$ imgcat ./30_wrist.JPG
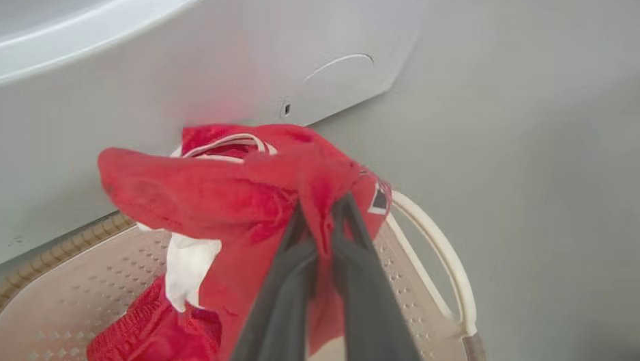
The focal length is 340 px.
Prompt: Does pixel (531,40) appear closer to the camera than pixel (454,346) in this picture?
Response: No

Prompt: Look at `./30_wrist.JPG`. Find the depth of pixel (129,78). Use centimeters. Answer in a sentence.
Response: The camera is 21.4 cm from pixel (129,78).

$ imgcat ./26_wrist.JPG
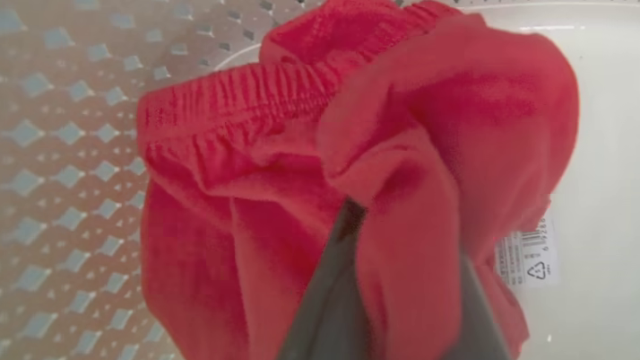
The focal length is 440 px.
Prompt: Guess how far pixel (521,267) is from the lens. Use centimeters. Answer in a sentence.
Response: Its depth is about 20.7 cm.

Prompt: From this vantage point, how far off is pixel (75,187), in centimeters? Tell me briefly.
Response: About 14.1 cm.

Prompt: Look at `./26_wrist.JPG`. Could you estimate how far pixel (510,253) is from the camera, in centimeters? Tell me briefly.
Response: Maybe 20.7 cm.

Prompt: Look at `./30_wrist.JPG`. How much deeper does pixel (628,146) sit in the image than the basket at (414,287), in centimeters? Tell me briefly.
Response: Close to 21.4 cm.

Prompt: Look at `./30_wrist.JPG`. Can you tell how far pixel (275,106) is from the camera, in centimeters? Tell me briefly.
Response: About 33.7 cm.

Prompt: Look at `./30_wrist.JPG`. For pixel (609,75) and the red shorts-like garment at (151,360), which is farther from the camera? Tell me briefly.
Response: Pixel (609,75).

